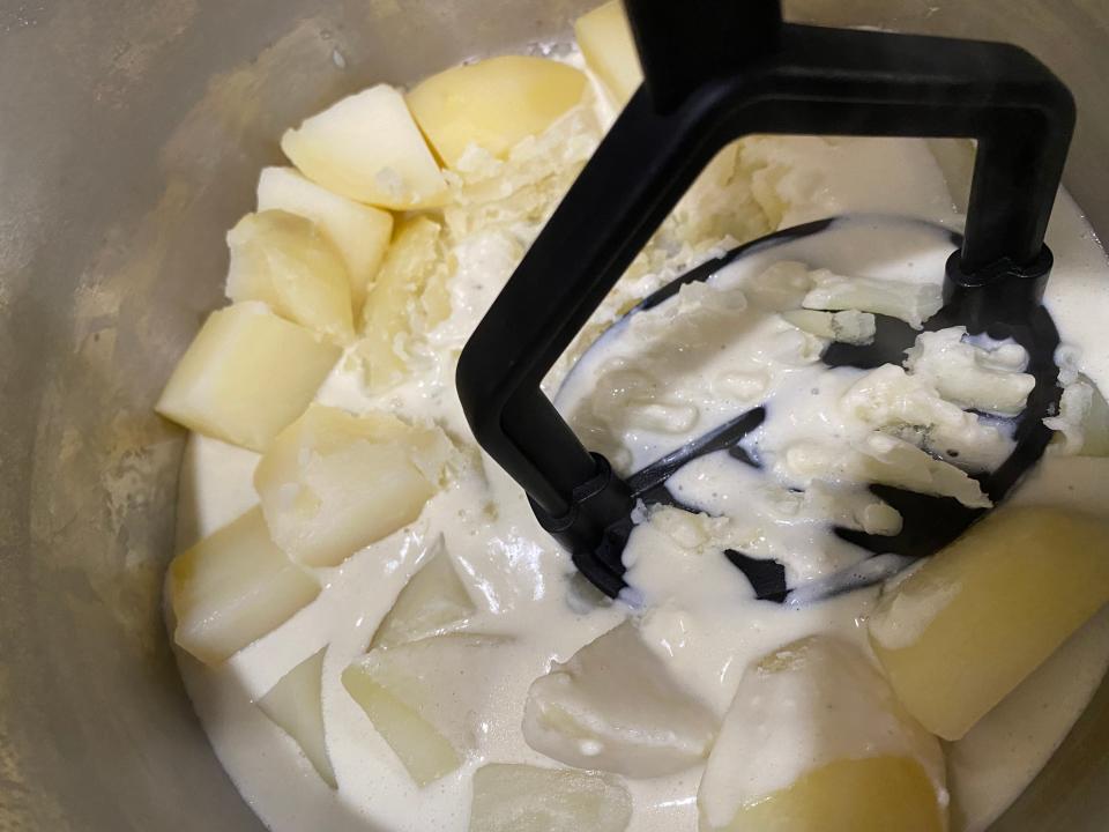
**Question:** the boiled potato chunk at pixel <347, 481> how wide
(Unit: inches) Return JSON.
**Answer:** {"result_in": 1.2}

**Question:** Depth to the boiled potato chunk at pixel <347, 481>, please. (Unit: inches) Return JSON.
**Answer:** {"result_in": 11.4}

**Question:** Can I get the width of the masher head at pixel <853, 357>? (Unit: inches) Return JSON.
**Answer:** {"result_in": 3.7}

